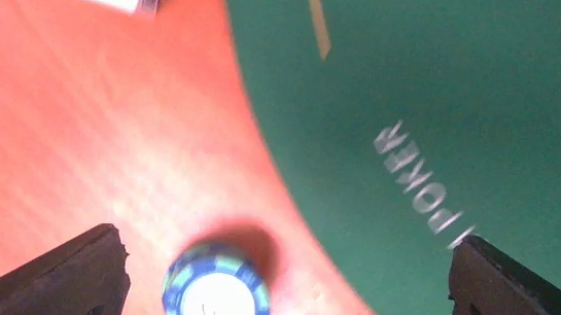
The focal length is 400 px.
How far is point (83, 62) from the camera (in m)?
0.170
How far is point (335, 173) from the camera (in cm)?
16.3
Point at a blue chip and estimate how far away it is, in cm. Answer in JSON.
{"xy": [215, 298], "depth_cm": 14.9}
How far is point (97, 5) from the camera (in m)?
0.168
